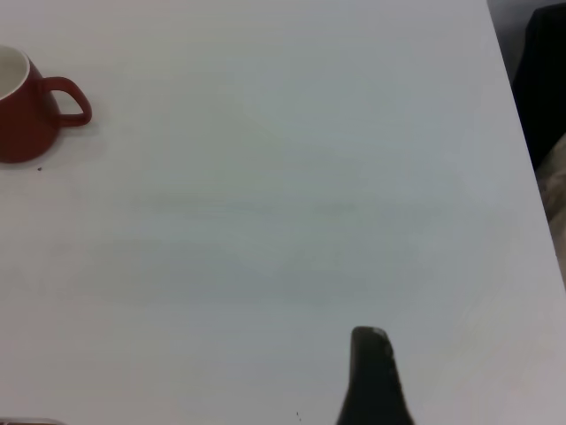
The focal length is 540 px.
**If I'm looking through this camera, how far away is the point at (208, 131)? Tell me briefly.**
Estimated at 57.7 cm.

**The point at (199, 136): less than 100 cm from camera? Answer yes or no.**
Yes.

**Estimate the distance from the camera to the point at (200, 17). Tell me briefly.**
The point at (200, 17) sits about 66.0 cm away.

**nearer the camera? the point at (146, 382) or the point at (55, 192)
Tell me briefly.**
The point at (146, 382) is closest.

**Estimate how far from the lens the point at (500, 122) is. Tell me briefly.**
Approximately 59.4 cm.

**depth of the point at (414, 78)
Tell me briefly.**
The point at (414, 78) sits about 62.1 cm away.

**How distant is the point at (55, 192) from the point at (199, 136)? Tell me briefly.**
Around 15.4 cm.

